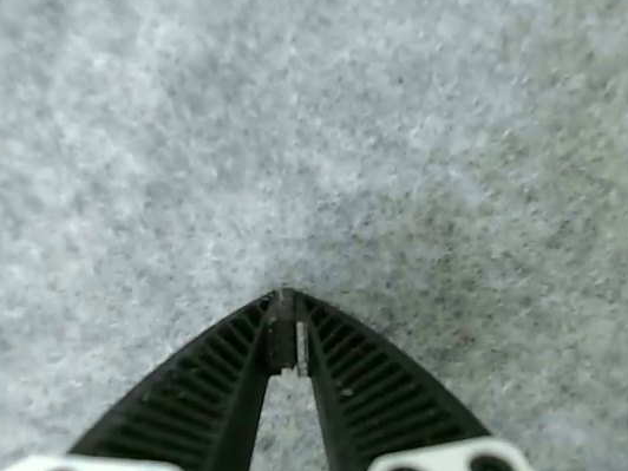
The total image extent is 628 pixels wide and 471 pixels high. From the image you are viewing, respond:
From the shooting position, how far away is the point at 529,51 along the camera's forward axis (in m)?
0.095

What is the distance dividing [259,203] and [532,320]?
0.063 metres

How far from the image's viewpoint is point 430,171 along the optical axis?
4.02 inches

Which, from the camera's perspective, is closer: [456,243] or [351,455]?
[351,455]

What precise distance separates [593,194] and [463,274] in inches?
1.15

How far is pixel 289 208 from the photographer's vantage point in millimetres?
103

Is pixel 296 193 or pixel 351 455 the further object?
pixel 296 193

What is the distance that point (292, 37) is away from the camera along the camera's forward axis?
9.2cm

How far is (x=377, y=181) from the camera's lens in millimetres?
102

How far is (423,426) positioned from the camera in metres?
0.085

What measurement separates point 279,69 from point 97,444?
67 millimetres

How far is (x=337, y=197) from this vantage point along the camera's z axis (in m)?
0.103

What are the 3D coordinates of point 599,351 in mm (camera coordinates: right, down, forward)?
(62, 25, 118)

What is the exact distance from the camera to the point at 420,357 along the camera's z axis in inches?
4.61

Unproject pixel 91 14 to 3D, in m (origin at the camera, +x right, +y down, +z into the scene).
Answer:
(-0.038, -0.037, 0.090)

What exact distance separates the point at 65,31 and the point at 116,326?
0.185 ft

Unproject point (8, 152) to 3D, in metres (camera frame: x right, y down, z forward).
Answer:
(-0.055, -0.015, 0.098)

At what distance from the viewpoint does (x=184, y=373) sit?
0.095 meters

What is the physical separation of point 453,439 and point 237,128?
63mm

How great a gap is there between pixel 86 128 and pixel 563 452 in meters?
0.124
